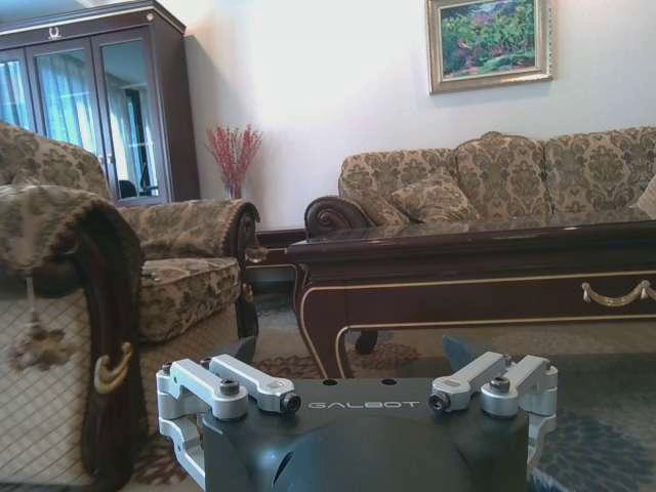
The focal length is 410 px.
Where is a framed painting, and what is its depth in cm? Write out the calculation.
Pixel: (486, 43)
Opposite edges: (428, 46), (550, 46)
Apparent size = 550 − 428 = 122 px
Actual size ≈ 78.9 cm
Distance from the camera = focal length × actual size / apparent size = 410 × 78.9 / 122 = 265.2 cm
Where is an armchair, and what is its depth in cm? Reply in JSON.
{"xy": [113, 292], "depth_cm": 89.8}
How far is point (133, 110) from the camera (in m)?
2.77
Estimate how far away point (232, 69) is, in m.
3.01
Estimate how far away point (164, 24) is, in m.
2.78
